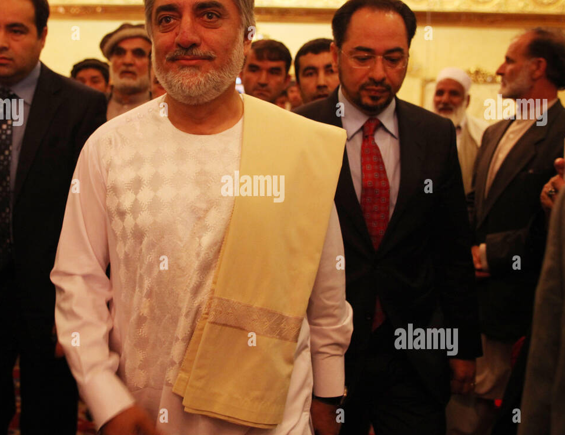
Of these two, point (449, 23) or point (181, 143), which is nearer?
point (181, 143)

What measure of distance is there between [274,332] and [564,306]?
2.46ft

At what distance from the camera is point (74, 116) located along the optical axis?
275 centimetres

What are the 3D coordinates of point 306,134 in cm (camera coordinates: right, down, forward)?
(7, -23, 188)

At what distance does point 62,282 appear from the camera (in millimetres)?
1707

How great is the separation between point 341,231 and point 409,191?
0.96 feet

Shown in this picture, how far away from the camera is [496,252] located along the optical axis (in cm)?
295

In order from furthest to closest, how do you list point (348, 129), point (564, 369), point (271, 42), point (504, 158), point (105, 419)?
1. point (271, 42)
2. point (504, 158)
3. point (348, 129)
4. point (105, 419)
5. point (564, 369)

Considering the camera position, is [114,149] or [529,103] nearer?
[114,149]

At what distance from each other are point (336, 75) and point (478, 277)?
1481 millimetres

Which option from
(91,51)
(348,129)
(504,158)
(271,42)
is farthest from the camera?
(91,51)

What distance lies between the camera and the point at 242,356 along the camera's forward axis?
170cm

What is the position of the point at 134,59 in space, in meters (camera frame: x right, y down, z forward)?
(-0.85, -0.90, 3.87)

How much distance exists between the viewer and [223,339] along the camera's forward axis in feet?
5.52

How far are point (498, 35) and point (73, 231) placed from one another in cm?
809

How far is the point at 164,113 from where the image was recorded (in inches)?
71.7

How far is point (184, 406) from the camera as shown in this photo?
1658 millimetres

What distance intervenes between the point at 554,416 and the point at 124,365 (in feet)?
3.35

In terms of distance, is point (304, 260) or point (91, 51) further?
point (91, 51)

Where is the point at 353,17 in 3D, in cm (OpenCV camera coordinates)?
(26, -73, 250)

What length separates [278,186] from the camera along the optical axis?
69.5 inches

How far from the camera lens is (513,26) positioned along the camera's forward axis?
8.77 metres

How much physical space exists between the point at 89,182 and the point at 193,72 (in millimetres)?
392
